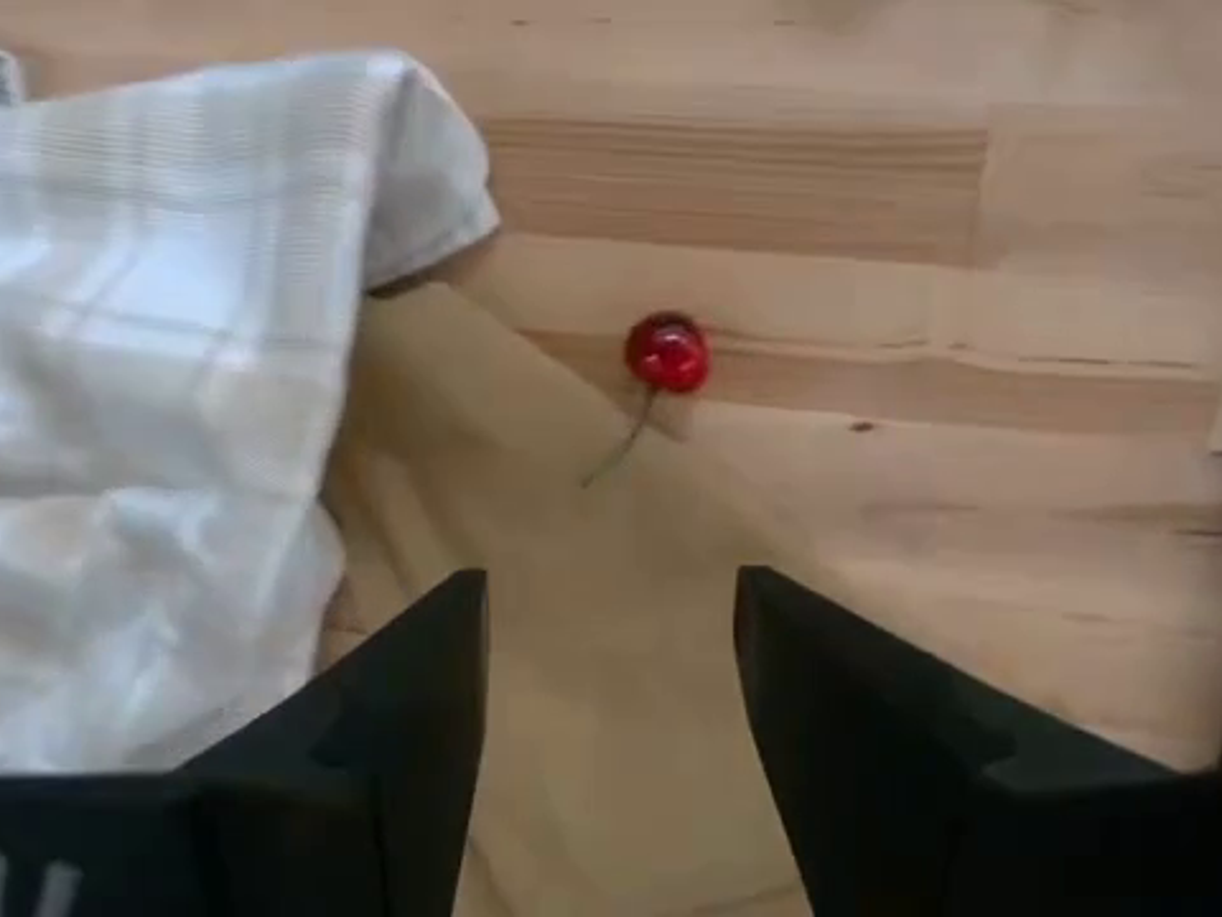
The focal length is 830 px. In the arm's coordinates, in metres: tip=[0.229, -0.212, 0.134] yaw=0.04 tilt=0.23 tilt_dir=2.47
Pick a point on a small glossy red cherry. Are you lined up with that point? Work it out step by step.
Small glossy red cherry: at (665, 355)
Spot straight below the gripper: (663, 422)
Error right in the image ≈ 0.000 m
Error up in the image ≈ 0.020 m
Image right, in the arm's axes = (cos(yaw), sin(yaw)) = (cos(0.04), sin(0.04)) = (0.999, 0.040)
Image up, in the arm's axes = (-sin(yaw), cos(yaw)) = (-0.040, 0.999)
Move = error right · image right + error up · image up = 0.000 · (0.999, 0.040) + 0.020 · (-0.040, 0.999) = (-0.001, 0.020) m
Goal = tip + move = (0.229, -0.212) + (-0.001, 0.020) = (0.228, -0.192) m
Distance to move = √((-0.001)² + 0.020²) = 0.02002 m
Lined up (within 0.02 m)? 0.02002 ≥ 0.02, so no
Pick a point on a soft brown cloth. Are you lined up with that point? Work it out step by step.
Soft brown cloth: at (581, 635)
Spot straight below the gripper: (663, 422)
Error right in the image ≈ -0.023 m
Error up in the image ≈ -0.066 m
Image right, in the arm's axes = (cos(yaw), sin(yaw)) = (cos(0.04), sin(0.04)) = (0.999, 0.040)
Image up, in the arm's axes = (-sin(yaw), cos(yaw)) = (-0.040, 0.999)
Move = error right · image right + error up · image up = -0.023 · (0.999, 0.040) + (-0.066) · (-0.040, 0.999) = (-0.020, -0.067) m
Goal = tip + move = (0.229, -0.212) + (-0.020, -0.067) = (0.209, -0.279) m
Distance to move = √((-0.020)² + (-0.067)²) = 0.070 m
Lined up (within 0.02 m)? 0.070 ≥ 0.02, so no
